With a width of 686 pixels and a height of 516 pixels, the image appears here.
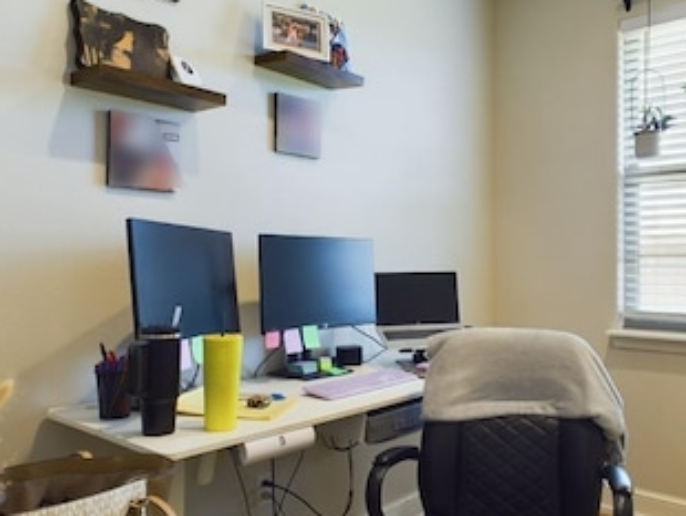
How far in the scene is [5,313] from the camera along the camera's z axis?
1872mm

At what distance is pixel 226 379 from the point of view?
1.64m

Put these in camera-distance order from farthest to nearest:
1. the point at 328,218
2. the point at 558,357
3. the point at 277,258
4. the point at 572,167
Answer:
the point at 572,167 → the point at 328,218 → the point at 277,258 → the point at 558,357

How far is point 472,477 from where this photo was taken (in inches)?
70.4

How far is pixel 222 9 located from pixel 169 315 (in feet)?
3.66

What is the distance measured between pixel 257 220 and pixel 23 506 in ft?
4.78

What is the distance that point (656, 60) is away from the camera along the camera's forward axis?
3099 millimetres

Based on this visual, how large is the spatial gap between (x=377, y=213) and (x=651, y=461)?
5.59ft

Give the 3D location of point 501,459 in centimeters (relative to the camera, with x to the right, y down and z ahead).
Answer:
(44, 56, 178)

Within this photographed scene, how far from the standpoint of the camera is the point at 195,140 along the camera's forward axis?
2.32m

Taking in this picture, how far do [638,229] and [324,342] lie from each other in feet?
5.22

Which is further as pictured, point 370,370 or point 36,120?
point 370,370

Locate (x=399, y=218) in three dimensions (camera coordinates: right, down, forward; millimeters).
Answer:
(264, -164, 3060)

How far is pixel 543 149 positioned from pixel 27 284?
2495 mm

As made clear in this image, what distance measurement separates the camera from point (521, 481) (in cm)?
175

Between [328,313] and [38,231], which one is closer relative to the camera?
[38,231]

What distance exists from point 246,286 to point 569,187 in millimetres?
1768

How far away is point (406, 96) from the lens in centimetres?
313

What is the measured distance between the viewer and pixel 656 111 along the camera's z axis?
3057 mm

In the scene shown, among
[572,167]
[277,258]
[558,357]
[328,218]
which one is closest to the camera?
[558,357]

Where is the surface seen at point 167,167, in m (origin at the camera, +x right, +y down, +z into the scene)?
(-0.53, -0.26, 2.22)

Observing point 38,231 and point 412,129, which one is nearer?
point 38,231

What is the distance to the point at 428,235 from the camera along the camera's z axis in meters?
3.21
